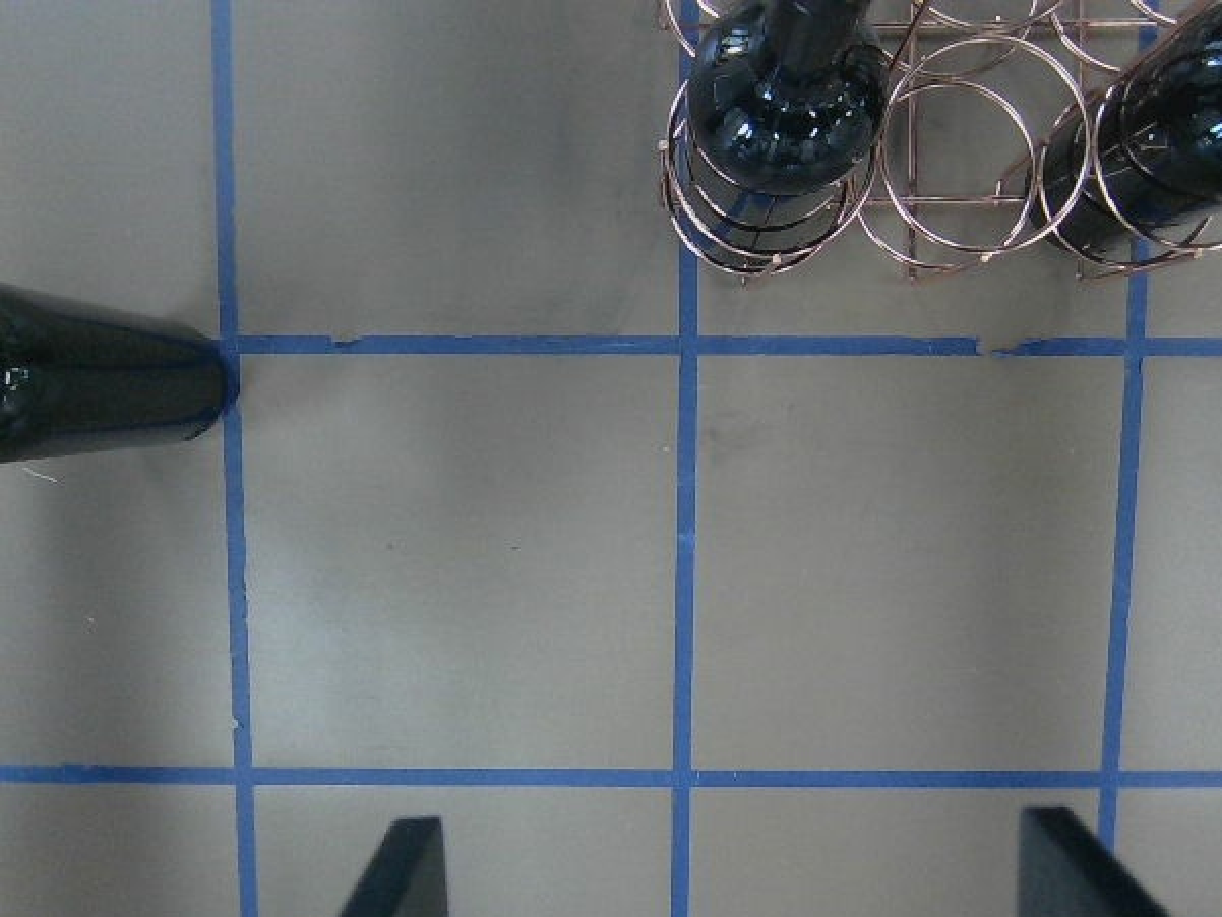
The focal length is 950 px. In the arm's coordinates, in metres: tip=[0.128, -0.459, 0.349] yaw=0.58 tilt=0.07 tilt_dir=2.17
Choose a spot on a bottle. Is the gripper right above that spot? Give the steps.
Bottle: pixel (92, 377)
Spot straight below the gripper: (681, 566)
Error right in the image ≈ -0.237 m
Error up in the image ≈ 0.099 m
Image right, in the arm's axes = (cos(yaw), sin(yaw)) = (cos(0.58), sin(0.58)) = (0.836, 0.548)
Image up, in the arm's axes = (-sin(yaw), cos(yaw)) = (-0.548, 0.836)
Move = error right * image right + error up * image up = -0.237 * (0.836, 0.548) + 0.099 * (-0.548, 0.836) = (-0.252, -0.047) m
Goal = tip + move = (0.128, -0.459) + (-0.252, -0.047) = (-0.124, -0.506) m
Distance to move = sqrt((-0.252)^2 + (-0.047)^2) = 0.256 m
Lined up (within 0.02 m)? 0.256 >= 0.02, so no
